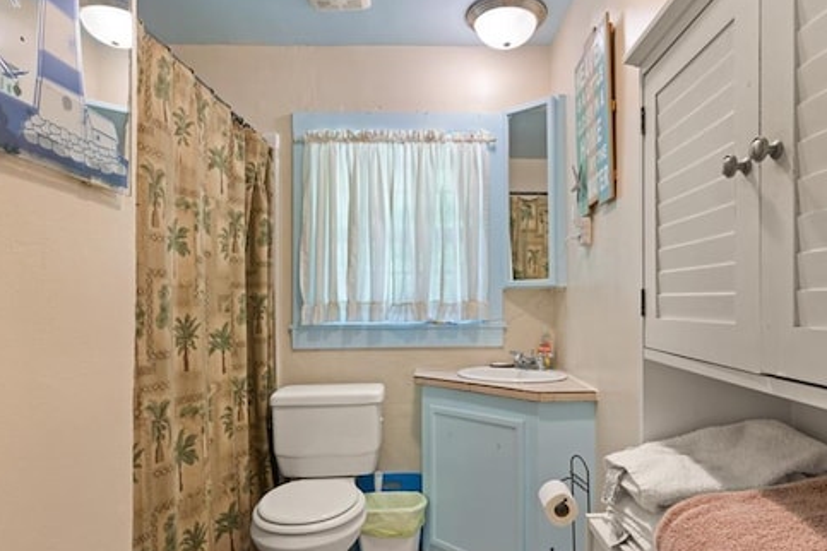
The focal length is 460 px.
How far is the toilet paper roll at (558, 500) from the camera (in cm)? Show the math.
Endpoints: (547, 481), (568, 524)
Actual span ≈ 12.7 cm
Span in the image = √((568 − 547)² + (524 − 481)²) = 48 px
Distance = focal length × actual span / span in the image = 460 × 12.7 / 48 = 121.7 cm
